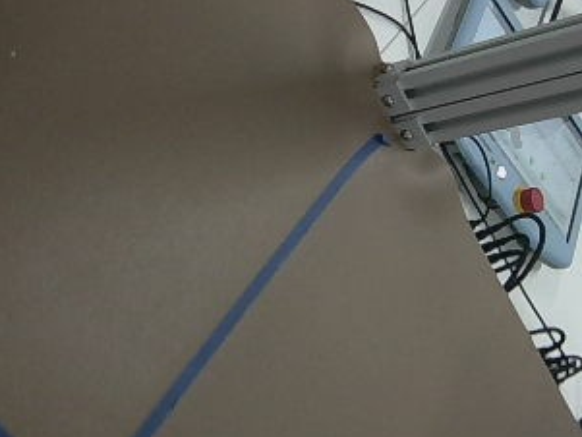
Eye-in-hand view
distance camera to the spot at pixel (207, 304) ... 54 cm.
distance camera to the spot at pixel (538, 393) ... 80 cm.
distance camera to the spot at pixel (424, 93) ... 66 cm.
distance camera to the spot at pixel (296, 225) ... 61 cm.
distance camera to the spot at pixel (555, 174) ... 105 cm.
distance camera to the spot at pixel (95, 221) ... 49 cm.
